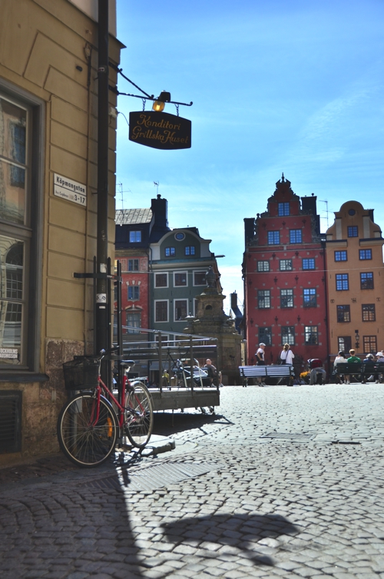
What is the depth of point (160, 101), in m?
9.31
